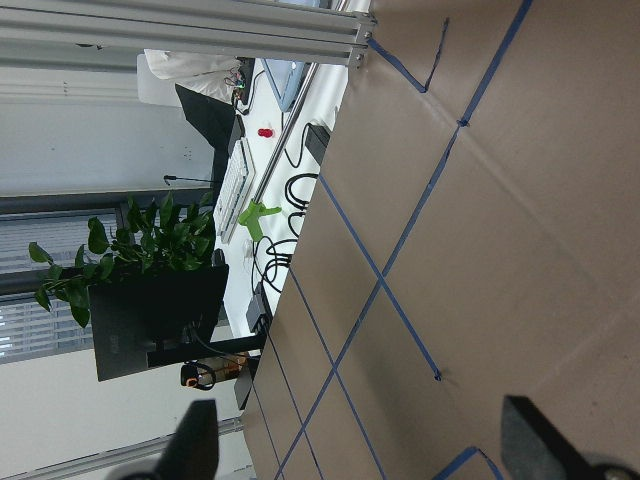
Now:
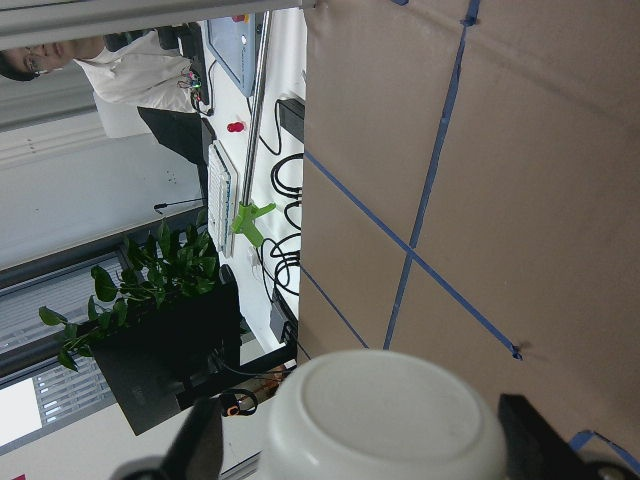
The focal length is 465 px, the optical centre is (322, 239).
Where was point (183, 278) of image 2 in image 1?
[173, 251]
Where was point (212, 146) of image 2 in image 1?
[239, 142]
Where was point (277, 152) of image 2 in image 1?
[296, 166]
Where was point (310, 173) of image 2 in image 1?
[319, 193]
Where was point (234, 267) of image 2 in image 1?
[227, 253]
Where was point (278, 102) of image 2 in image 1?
[308, 125]
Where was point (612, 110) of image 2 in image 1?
[536, 216]
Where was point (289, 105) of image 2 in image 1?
[317, 131]
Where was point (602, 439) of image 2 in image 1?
[482, 455]
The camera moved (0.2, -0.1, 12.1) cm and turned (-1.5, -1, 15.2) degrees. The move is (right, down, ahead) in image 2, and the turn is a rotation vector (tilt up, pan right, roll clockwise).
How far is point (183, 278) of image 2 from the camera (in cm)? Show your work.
In image 1: (173, 251)
Lens distortion: small
Corrected for the turn = (173, 251) rotated by (1.5, 1, -15.2) degrees = (189, 276)
Disparity in x = 189 - 183 = 6 px, too small to triangulate
Depth: about 299.1 cm
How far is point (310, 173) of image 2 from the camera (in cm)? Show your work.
In image 1: (319, 193)
Lens distortion: small
Corrected for the turn = (319, 193) rotated by (1.5, 1, -15.2) degrees = (313, 182)
Disparity in y = 182 - 173 = 9 px, too small to triangulate
Depth: about 68.7 cm
